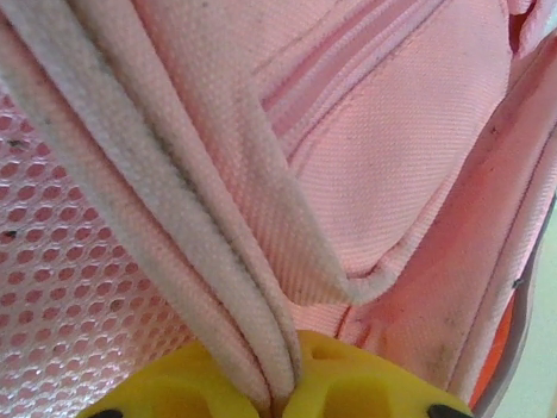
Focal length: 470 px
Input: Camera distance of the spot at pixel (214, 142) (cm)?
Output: Roughly 7.1 centimeters from the viewpoint.
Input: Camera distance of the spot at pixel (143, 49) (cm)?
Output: Roughly 5.8 centimeters from the viewpoint.
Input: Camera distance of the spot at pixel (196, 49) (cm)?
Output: Roughly 6.6 centimeters from the viewpoint.
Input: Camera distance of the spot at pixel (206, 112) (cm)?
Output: Roughly 6.9 centimeters from the viewpoint.
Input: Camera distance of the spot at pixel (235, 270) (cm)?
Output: Roughly 6.8 centimeters from the viewpoint.
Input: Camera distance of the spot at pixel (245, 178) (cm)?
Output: Roughly 7.5 centimeters from the viewpoint.
